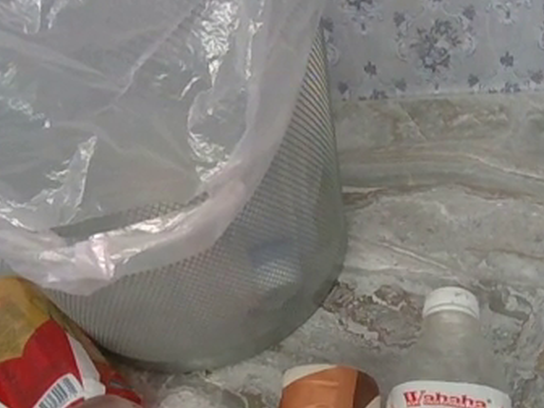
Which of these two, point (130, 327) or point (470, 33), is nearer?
point (130, 327)

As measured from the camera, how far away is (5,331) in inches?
15.16

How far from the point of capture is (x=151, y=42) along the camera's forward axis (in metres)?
0.22

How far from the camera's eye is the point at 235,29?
0.23 metres

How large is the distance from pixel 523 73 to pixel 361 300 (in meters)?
0.27

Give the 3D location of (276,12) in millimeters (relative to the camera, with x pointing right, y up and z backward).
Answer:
(2, 72, -247)

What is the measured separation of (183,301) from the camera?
341 millimetres

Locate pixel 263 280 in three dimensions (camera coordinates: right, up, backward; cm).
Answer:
(-0.5, -4.4, -35.9)

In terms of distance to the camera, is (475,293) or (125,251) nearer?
(125,251)

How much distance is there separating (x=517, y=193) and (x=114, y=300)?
292 millimetres

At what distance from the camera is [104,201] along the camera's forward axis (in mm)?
242

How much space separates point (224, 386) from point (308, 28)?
0.23m

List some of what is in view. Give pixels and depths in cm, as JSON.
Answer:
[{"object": "red-and-yellow labelled bottle", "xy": [31, 366], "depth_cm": 35.8}, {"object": "bin", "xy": [209, 237], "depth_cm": 27.5}]

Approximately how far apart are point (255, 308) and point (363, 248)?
11.6 cm

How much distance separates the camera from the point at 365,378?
0.32m

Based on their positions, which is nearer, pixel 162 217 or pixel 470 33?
pixel 162 217

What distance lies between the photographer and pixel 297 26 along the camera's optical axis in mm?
272

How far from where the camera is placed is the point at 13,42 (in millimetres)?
201
